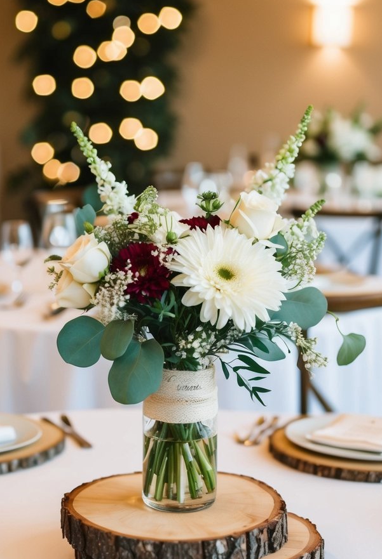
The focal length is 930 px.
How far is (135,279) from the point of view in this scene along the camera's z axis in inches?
43.4

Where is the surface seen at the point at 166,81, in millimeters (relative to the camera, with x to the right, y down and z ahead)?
(-207, -1697, 7998)

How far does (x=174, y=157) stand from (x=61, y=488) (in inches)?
286

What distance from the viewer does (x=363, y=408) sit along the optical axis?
9.75ft

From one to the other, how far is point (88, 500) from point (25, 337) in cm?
134

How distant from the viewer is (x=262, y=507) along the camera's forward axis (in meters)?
1.21

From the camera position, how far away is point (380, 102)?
8.02 m

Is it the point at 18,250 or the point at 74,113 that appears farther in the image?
the point at 74,113

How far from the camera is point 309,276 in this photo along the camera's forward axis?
119 cm

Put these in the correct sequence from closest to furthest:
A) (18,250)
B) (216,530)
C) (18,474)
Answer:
(216,530), (18,474), (18,250)

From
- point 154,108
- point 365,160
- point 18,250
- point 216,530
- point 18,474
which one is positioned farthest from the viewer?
point 154,108

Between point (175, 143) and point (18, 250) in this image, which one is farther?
point (175, 143)

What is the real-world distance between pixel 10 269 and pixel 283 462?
1.99m

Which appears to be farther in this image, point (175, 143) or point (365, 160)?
point (175, 143)

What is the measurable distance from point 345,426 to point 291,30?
694 centimetres

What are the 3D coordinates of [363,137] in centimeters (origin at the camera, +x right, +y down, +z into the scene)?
(99, -82, 537)

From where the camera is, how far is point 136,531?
1111 millimetres

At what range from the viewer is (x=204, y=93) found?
27.7 ft

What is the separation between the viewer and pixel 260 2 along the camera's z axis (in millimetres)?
8162

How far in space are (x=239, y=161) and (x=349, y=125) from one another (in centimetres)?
103

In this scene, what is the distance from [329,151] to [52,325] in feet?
10.3

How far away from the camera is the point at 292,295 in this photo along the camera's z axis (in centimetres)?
120

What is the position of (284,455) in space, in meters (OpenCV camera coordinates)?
(0.16, 0.30, 1.59)
